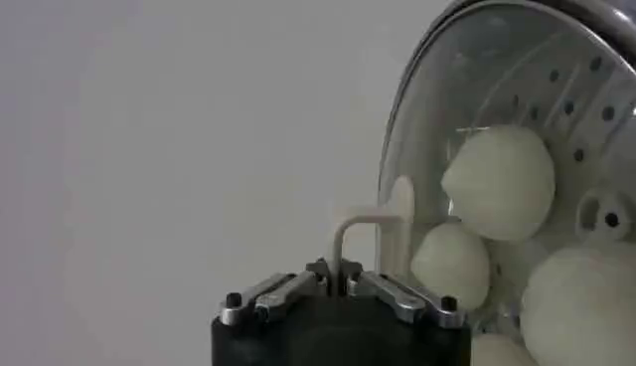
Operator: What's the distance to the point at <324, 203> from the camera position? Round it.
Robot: Approximately 51 centimetres.
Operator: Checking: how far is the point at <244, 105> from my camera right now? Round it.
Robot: Maybe 47 centimetres.
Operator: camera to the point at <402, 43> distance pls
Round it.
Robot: It's about 46 centimetres away.
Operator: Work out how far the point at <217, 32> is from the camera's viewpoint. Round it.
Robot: Approximately 44 centimetres.
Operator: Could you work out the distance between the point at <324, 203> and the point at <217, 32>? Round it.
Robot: Roughly 28 centimetres.
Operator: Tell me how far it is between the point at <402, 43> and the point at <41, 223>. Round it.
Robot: Roughly 59 centimetres in a straight line.
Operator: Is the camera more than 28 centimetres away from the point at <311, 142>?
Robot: yes
